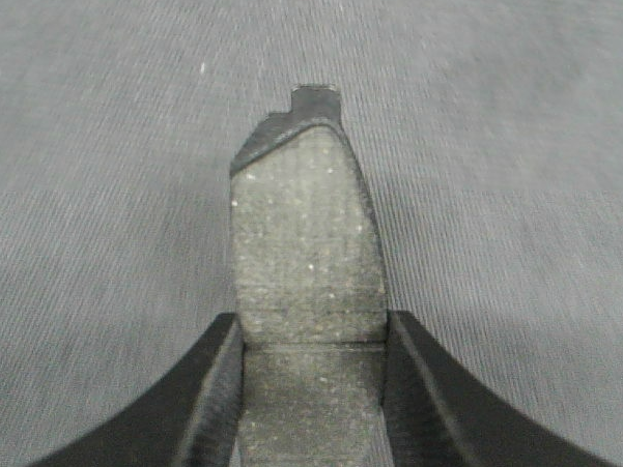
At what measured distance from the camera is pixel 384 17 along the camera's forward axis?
17.1 centimetres

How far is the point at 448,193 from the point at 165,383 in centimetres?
12.0

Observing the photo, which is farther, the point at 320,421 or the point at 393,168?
the point at 393,168

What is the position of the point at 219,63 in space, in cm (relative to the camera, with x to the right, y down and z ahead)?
(-3.1, -5.7, 17.1)

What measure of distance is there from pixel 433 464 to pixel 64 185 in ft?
0.478

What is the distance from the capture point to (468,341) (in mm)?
177

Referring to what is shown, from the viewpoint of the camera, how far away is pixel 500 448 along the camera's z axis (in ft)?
0.222

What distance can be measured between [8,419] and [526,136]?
20.0 cm

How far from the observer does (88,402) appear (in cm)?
17.7

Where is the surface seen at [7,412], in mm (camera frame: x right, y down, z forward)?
(-103, 61, 176)

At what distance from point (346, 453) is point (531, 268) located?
9.5 centimetres

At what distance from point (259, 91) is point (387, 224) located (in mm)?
62

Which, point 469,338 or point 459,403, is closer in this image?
point 459,403

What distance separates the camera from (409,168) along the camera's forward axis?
174mm

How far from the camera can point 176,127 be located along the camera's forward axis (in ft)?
0.564

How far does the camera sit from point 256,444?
121mm

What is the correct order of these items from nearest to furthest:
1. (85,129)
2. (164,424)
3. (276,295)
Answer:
1. (164,424)
2. (276,295)
3. (85,129)

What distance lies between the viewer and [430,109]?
17.3 cm

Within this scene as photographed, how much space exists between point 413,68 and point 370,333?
0.102m

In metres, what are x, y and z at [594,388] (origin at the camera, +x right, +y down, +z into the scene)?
(0.098, 0.054, 0.179)

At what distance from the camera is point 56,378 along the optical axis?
0.176 meters

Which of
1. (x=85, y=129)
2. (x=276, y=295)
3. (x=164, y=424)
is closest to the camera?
(x=164, y=424)

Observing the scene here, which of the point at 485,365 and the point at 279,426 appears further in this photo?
the point at 485,365
